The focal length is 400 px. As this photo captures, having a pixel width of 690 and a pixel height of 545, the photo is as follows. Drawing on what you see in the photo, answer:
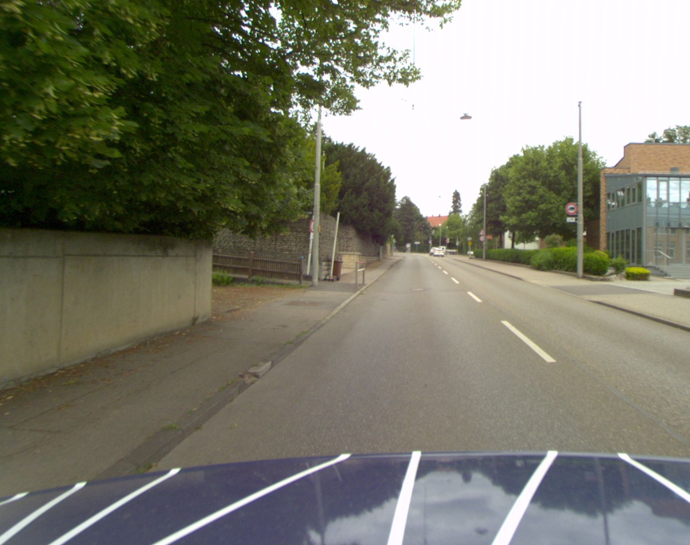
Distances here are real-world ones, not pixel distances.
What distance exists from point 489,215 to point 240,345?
43400 millimetres

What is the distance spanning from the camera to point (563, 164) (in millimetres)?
31502

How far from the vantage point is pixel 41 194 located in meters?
4.08

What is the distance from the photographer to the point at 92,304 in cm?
558

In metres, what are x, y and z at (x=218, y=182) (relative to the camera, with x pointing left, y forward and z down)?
(1.32, 4.71, -1.00)

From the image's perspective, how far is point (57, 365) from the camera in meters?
5.17

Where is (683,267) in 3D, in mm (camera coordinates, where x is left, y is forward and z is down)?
(-19447, 19950, -216)

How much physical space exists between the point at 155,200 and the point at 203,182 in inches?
26.3

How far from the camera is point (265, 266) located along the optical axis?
625 inches

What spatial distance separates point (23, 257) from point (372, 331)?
5357mm

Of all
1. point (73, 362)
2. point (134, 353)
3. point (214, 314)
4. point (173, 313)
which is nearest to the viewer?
point (73, 362)

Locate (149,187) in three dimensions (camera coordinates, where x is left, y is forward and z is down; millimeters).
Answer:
(1701, 3996, -786)

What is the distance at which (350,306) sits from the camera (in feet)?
38.5

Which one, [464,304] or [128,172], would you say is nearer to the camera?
[128,172]

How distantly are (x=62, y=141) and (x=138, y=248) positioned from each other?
4.02 meters

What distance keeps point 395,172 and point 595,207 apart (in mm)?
19038

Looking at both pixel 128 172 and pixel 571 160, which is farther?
pixel 571 160

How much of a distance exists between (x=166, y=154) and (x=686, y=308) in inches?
471

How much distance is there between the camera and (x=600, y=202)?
27304 millimetres

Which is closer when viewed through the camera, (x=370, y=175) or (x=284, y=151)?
(x=284, y=151)

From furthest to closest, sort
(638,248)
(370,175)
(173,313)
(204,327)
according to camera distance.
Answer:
(370,175) → (638,248) → (204,327) → (173,313)

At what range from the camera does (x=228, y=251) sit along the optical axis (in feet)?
63.6

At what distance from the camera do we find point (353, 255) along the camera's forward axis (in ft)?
90.3
